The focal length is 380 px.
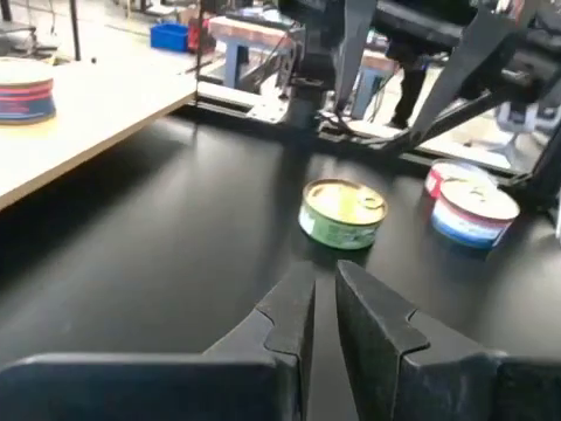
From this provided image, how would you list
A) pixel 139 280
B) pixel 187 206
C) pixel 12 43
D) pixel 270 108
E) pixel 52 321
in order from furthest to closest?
pixel 12 43
pixel 270 108
pixel 187 206
pixel 139 280
pixel 52 321

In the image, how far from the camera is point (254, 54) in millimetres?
1809

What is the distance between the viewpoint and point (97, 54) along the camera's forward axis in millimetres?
3576

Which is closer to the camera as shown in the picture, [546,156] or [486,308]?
[486,308]

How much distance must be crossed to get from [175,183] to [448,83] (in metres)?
0.313

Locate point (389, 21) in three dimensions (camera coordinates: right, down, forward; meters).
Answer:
(0.069, -0.118, 0.234)

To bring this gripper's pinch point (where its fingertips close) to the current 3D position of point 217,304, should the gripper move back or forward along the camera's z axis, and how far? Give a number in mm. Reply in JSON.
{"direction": "forward", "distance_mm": 178}

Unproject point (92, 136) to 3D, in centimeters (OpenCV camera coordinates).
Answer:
(-19.2, -7.6, 39.5)

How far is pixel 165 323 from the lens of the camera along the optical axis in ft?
0.871

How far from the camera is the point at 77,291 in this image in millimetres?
278

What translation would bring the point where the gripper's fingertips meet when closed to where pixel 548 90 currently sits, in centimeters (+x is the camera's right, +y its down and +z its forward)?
(14.9, -9.3, 11.5)

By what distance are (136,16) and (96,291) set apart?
5306 mm

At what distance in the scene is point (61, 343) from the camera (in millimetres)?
242

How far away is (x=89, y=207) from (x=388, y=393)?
36.3 centimetres

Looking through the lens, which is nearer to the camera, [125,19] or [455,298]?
[455,298]

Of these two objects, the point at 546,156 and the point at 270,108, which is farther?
the point at 270,108

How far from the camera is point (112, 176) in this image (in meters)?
0.418

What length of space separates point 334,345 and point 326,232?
0.120 m

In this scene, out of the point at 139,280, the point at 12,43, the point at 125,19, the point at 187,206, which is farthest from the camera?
the point at 125,19

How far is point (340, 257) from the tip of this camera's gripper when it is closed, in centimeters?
25.4

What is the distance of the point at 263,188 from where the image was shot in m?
0.442

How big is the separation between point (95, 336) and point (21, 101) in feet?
0.889

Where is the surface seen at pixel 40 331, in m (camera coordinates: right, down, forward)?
(-0.155, 0.078, 0.247)

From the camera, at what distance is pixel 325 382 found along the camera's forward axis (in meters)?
0.243

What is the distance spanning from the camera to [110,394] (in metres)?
0.035

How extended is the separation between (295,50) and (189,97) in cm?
16.7

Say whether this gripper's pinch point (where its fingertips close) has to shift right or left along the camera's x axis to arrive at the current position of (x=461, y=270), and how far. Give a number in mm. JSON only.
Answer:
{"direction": "right", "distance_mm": 166}
